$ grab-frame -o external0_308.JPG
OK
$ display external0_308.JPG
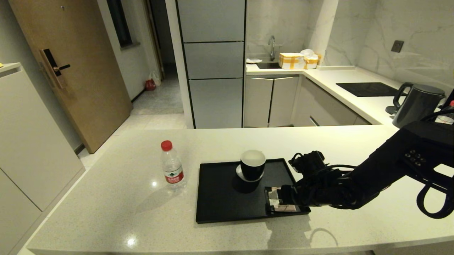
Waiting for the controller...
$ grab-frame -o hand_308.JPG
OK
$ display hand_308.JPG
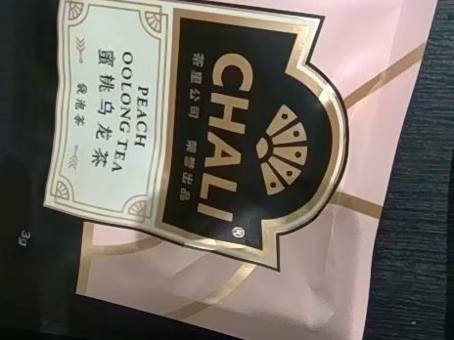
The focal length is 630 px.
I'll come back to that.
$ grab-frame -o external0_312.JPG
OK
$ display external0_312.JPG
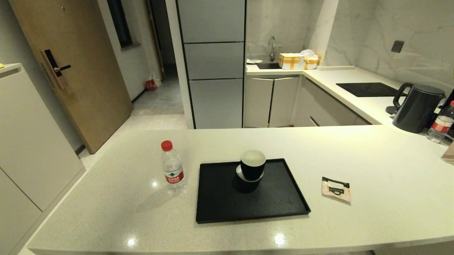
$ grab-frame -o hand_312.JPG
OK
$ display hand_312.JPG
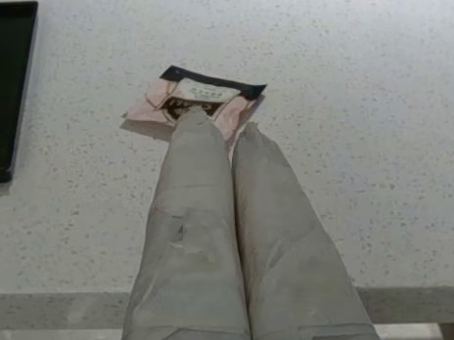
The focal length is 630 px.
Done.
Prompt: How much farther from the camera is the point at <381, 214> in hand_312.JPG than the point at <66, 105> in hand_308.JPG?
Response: 29.0 cm

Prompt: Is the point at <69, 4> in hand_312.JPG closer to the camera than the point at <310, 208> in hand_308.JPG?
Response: No

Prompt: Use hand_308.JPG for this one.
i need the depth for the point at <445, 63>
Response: 13.0 cm

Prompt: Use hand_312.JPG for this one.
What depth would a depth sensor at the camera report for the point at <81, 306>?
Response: 37.4 cm

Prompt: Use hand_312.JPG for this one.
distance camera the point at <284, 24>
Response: 60.3 cm

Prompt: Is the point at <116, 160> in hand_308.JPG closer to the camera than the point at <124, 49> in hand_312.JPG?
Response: Yes

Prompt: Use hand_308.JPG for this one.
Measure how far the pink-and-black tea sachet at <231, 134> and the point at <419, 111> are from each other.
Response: 3.9 cm

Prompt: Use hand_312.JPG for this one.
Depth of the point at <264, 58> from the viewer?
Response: 56.1 cm

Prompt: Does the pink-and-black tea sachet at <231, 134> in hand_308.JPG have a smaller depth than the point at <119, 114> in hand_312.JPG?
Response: Yes

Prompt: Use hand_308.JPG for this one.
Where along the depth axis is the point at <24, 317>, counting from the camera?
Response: 15.9 cm

